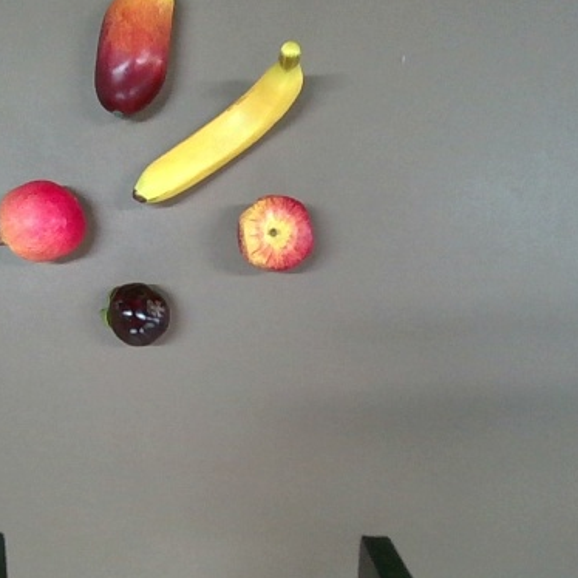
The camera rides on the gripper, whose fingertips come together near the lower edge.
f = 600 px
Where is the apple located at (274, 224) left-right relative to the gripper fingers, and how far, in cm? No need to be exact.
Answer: That's 6 centimetres to the right.
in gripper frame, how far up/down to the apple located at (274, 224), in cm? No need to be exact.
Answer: It's 13 centimetres up.
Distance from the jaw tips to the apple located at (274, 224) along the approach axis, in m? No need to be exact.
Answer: 0.38 metres along the approach axis.
